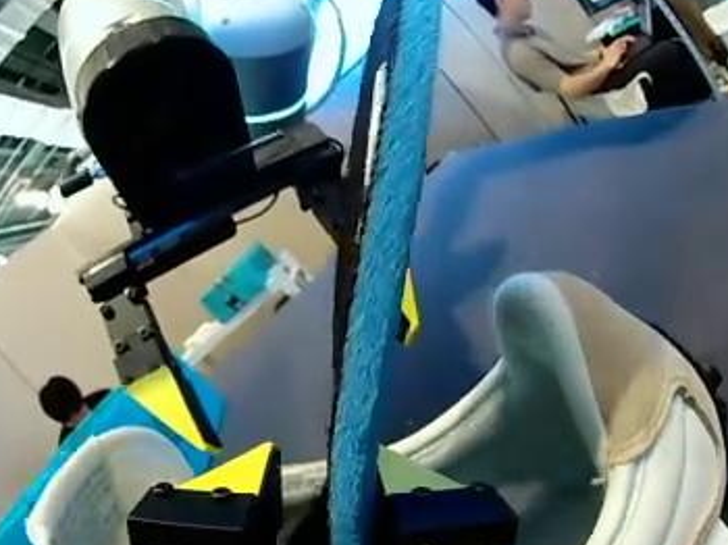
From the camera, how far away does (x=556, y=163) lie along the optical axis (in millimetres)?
482

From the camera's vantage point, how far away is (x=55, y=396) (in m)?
1.464

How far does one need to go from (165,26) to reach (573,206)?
357 mm

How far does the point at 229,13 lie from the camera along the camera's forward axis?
28.7cm

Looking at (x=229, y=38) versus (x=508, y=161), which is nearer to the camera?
(x=229, y=38)

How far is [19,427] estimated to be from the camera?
1657mm

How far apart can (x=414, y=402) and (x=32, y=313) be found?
102.37 inches

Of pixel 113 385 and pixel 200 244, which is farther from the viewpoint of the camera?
pixel 113 385

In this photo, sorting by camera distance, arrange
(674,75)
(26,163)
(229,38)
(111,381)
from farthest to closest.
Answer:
(26,163)
(111,381)
(674,75)
(229,38)

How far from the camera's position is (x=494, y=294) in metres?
0.361

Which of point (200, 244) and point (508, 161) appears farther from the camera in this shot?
point (508, 161)

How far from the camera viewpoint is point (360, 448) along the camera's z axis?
0.079m

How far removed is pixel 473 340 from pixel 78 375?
8.325 feet

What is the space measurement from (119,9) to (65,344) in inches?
99.71

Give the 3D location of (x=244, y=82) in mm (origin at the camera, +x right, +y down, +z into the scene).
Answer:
(-93, -153, 319)

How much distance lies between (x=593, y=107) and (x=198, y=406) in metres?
1.950

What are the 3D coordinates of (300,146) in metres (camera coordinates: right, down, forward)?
(-0.028, -0.058, 0.195)

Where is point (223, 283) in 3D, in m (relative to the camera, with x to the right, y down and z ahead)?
(-0.624, 0.051, 1.892)

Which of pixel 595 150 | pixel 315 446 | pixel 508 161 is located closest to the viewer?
pixel 315 446

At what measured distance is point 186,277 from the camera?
2396 millimetres

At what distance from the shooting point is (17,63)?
3632 mm

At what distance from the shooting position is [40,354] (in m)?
1.977

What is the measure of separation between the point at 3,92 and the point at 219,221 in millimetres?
5589
